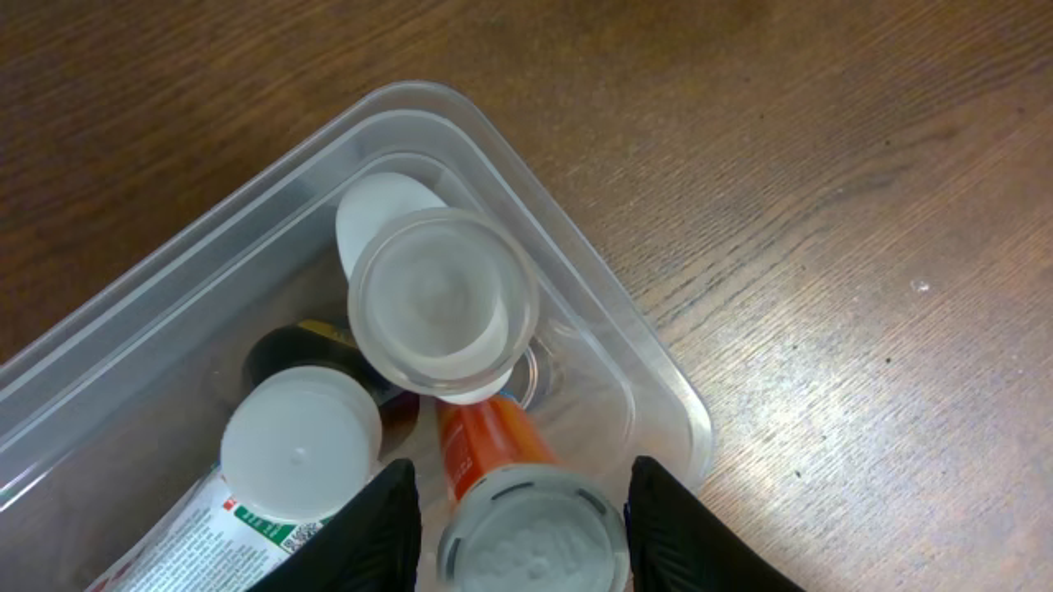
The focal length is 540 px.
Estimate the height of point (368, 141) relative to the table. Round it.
0.10 m
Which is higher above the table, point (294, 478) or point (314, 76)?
point (294, 478)
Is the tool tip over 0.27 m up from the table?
no
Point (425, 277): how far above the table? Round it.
0.12 m
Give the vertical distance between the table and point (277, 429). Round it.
0.12 m
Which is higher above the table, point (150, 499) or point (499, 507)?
point (499, 507)
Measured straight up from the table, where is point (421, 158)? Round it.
0.09 m
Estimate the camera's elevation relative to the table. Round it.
0.23 m
